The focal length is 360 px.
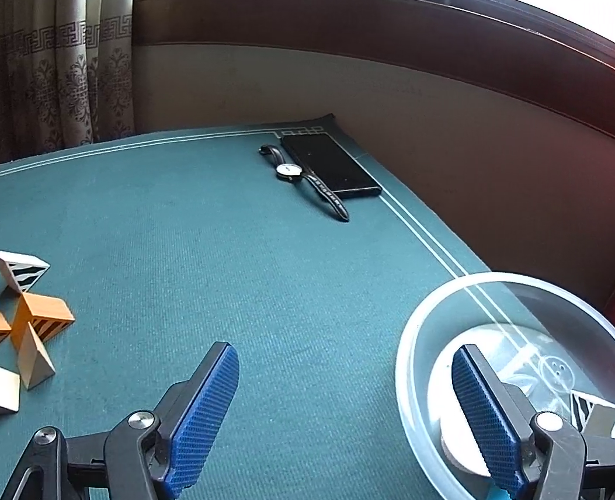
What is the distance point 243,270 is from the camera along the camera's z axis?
0.30m

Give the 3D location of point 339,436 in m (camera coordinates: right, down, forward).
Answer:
(0.017, 0.112, 0.194)

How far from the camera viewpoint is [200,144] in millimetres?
479

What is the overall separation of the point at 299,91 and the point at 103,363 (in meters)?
0.52

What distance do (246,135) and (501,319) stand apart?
16.66 inches

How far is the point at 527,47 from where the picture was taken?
15.71 inches

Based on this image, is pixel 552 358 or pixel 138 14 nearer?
pixel 552 358

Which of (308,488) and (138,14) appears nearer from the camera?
(308,488)

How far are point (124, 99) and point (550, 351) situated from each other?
827 mm

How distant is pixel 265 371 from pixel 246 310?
55mm

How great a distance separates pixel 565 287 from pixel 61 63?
1.11 m

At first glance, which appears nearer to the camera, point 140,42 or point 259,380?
point 259,380

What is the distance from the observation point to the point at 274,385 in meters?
0.22

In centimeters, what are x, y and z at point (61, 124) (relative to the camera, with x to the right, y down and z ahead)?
(-53.2, -26.3, 60.2)

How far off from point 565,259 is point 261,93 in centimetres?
64.6

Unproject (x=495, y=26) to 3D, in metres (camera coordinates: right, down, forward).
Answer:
(0.268, -0.333, 0.401)

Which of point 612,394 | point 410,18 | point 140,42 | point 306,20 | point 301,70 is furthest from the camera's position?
point 140,42

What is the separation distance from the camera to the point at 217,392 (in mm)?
97

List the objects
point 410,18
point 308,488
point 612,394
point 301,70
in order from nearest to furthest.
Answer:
point 308,488
point 612,394
point 410,18
point 301,70

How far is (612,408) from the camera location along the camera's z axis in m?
0.17

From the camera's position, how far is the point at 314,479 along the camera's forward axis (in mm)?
172

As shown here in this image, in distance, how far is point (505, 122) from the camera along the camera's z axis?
0.48 metres

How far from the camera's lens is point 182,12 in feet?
1.77
